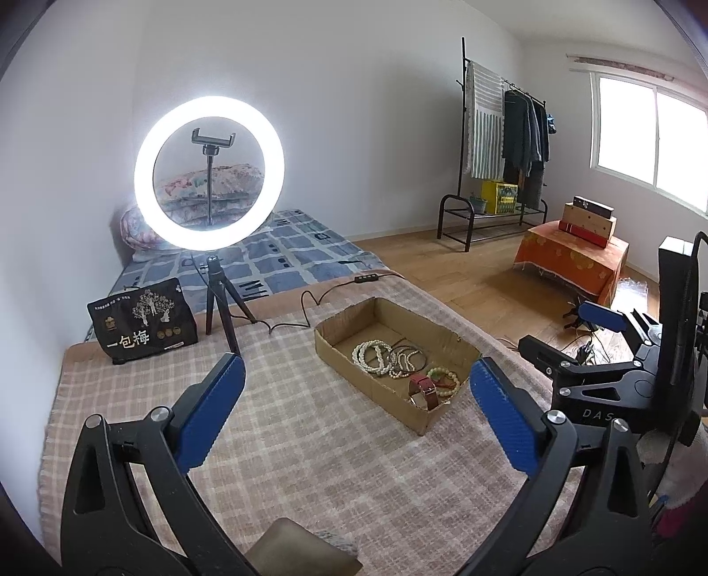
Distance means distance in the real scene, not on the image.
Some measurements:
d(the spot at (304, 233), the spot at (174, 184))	65 cm
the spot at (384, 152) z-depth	187 cm
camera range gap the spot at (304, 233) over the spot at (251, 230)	80 cm
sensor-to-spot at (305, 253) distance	100 cm
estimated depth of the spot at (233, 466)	28 cm
